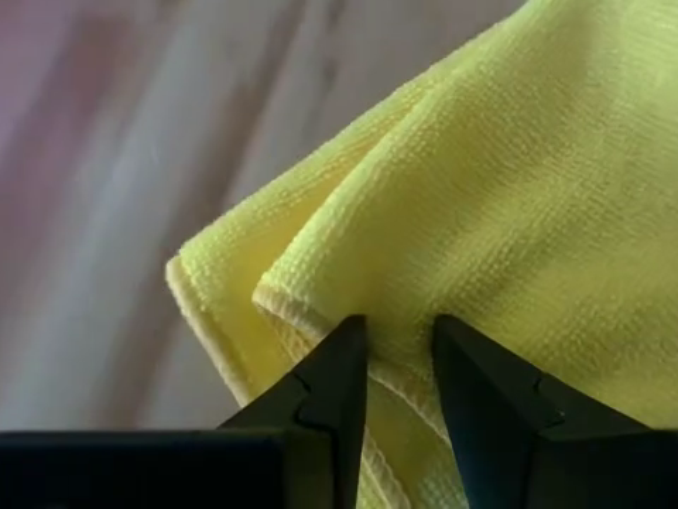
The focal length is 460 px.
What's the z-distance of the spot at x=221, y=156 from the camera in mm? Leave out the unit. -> 141
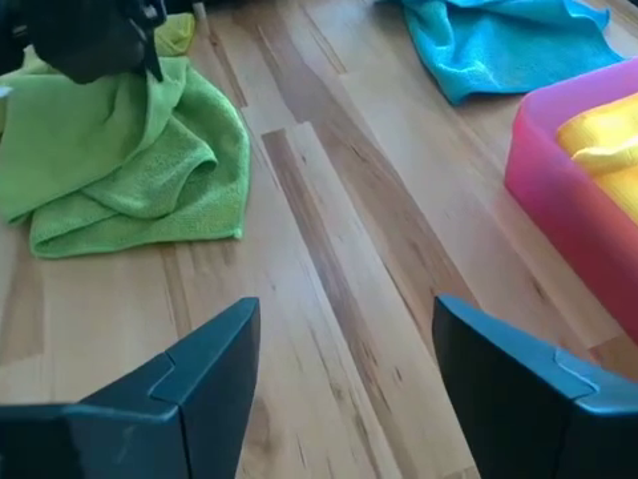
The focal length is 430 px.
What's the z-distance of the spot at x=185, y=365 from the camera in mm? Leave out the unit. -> 69
